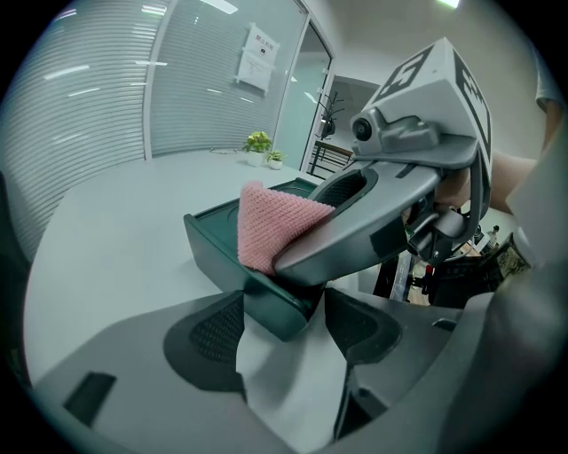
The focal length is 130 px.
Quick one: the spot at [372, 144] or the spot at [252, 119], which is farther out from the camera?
spot at [252, 119]
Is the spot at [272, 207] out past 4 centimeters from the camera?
yes
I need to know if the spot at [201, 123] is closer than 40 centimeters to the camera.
no
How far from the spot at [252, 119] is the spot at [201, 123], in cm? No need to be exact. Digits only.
44
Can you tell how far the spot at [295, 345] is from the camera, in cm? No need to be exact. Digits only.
10
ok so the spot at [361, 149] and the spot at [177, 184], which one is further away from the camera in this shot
spot at [177, 184]
